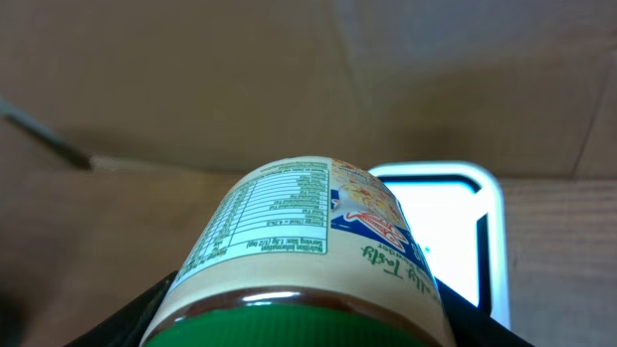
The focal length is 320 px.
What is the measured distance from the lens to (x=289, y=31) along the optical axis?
0.221 meters

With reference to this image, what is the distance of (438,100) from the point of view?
9.23 inches

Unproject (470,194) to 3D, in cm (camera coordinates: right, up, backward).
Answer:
(9.2, -1.2, -18.3)

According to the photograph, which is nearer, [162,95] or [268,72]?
[268,72]

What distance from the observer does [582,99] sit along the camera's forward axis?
0.201m

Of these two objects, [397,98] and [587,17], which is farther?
[397,98]

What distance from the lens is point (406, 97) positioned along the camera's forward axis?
9.50 inches

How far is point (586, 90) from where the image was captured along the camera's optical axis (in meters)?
0.196

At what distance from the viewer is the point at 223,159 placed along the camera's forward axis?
1.372 feet

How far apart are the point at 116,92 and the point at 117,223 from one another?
0.182 m

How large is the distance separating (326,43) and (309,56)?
18 mm

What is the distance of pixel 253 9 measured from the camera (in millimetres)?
214

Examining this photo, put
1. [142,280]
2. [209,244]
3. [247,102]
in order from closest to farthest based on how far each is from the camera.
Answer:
[209,244] < [247,102] < [142,280]

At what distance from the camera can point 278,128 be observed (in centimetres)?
32.4

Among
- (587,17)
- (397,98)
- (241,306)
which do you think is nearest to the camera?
(241,306)

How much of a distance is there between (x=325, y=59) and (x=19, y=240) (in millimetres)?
585

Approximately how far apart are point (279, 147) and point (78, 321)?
0.990ft

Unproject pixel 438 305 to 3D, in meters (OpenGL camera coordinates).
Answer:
(0.027, -0.028, -0.068)

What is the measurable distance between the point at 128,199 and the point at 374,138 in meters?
0.365

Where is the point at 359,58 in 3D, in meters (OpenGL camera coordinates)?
(0.036, 0.080, -0.223)

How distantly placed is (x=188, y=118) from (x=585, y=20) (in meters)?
0.339

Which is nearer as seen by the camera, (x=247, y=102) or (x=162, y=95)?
(x=247, y=102)

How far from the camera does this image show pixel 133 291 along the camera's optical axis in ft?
1.161
